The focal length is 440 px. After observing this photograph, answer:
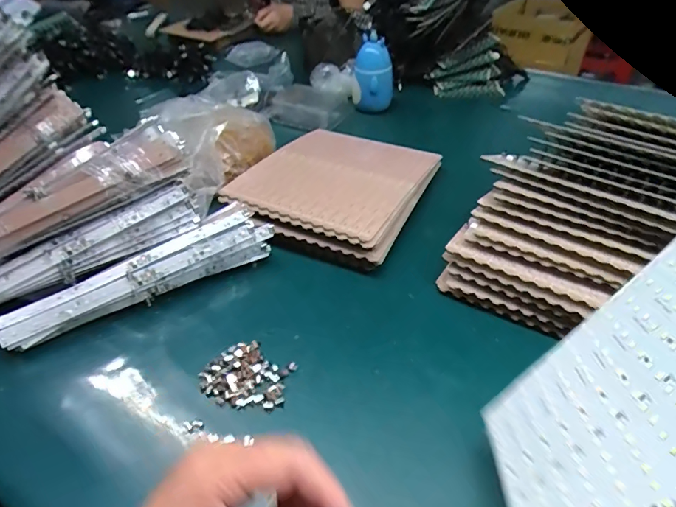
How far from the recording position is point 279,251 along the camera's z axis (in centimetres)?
58.0

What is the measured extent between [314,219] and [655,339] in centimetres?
39.8

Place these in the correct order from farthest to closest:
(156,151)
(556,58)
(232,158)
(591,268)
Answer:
(556,58), (232,158), (156,151), (591,268)

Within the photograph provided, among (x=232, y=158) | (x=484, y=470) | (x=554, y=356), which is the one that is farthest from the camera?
(x=232, y=158)

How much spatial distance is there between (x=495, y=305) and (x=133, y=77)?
107.8 centimetres

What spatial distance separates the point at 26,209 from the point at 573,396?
0.53 metres

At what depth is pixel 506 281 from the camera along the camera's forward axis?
49.3 centimetres

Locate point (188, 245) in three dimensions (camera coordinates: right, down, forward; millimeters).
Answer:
(-177, -10, 522)

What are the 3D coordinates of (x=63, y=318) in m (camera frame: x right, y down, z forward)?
(-0.292, 0.069, 0.469)

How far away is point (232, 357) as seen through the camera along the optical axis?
1.505ft

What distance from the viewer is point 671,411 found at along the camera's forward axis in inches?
9.32

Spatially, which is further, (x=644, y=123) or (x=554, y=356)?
(x=644, y=123)

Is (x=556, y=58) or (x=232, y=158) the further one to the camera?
(x=556, y=58)

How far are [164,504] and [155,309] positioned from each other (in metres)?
0.35

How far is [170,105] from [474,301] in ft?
1.77

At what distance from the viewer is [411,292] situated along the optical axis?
54.3cm

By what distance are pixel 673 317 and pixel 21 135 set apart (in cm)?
65.4

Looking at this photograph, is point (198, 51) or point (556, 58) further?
point (556, 58)

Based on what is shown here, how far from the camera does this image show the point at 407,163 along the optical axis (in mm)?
704

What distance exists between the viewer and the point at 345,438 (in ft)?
1.34

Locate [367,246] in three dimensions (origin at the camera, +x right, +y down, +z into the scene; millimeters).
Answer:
(36, -9, 550)

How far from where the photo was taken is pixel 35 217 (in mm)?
460

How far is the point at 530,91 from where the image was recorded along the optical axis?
1.02 m
